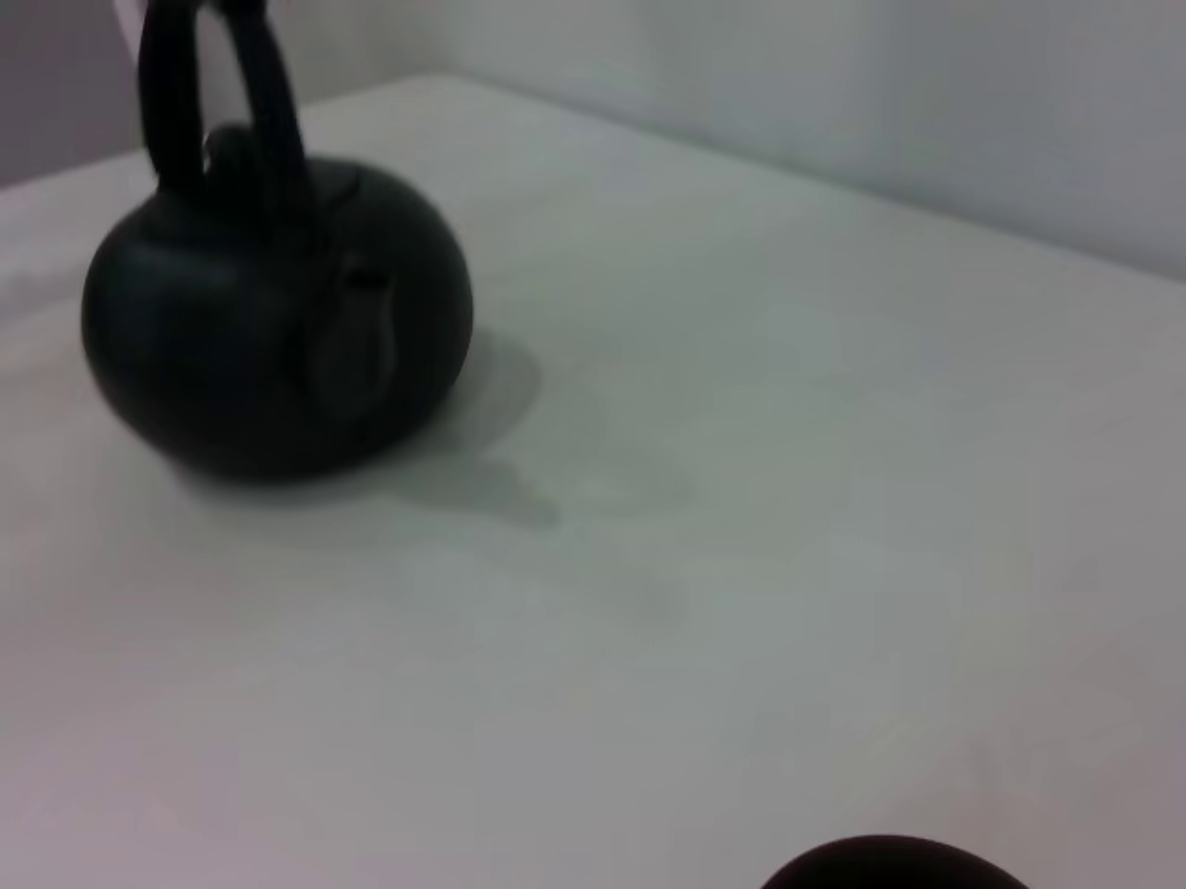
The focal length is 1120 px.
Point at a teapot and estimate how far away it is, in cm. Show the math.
Position in the image: (278, 315)
Opposite edges: (130, 214), (472, 291)
Size in the image = √((472 - 130)² + (291 - 214)²) = 351 px
Actual size ≈ 11.4 cm
Distance = focal length × actual size / size in the image = 1120 × 11.4 / 351 = 36.4 cm
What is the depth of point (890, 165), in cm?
52.4
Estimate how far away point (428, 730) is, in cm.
28.1
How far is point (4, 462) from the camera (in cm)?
42.6
